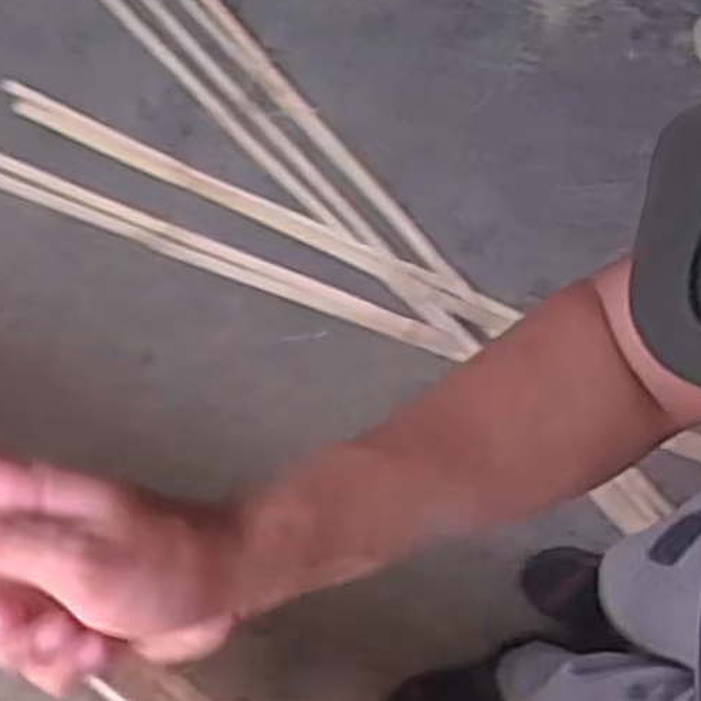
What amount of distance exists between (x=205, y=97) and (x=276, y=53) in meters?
0.15

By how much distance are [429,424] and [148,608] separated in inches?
5.81

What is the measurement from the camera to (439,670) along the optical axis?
1450 mm

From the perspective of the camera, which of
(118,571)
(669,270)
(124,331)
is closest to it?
(118,571)

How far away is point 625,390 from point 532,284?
1177 millimetres

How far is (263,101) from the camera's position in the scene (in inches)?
66.17

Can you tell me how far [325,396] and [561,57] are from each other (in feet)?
2.35

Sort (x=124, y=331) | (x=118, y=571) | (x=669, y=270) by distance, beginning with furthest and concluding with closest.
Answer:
(x=124, y=331), (x=669, y=270), (x=118, y=571)

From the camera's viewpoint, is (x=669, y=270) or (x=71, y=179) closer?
(x=669, y=270)

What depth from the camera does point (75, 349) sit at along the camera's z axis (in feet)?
5.07

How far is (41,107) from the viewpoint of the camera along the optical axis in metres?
1.66

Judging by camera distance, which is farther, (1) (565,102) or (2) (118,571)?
(1) (565,102)

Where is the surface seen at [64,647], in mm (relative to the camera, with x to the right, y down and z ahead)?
(-106, 110, 366)

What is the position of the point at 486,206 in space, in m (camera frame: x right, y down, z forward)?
(0.230, -0.245, 1.632)

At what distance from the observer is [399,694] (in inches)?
56.93

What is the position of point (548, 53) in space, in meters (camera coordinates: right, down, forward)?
(0.350, -0.526, 1.689)

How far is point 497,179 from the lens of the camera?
1.63m

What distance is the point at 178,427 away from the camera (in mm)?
1569

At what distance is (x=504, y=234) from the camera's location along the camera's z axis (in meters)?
1.62

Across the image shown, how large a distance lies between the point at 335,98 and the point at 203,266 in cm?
37.2

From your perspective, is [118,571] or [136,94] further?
[136,94]

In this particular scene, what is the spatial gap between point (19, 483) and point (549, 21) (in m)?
1.56

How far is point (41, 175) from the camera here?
1.63 m
